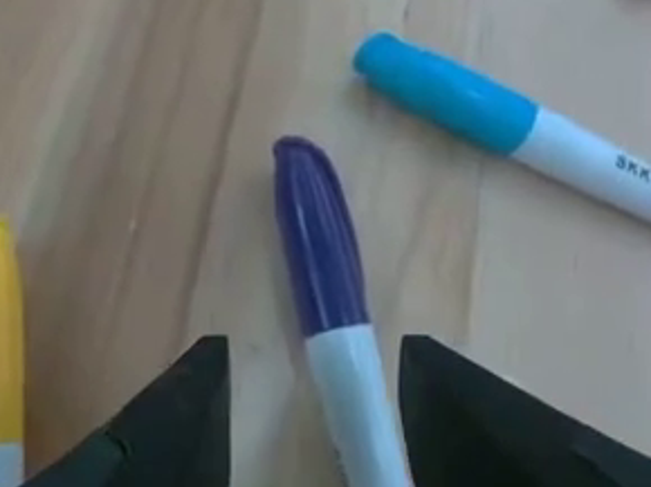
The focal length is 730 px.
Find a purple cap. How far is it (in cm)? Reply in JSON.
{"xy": [315, 221], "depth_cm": 13.4}
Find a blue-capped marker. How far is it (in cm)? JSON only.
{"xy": [438, 88], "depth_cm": 14.6}
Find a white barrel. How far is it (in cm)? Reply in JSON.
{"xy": [564, 151], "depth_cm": 14.7}
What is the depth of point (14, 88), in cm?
14.4
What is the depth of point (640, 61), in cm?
17.2
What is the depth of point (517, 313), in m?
0.145
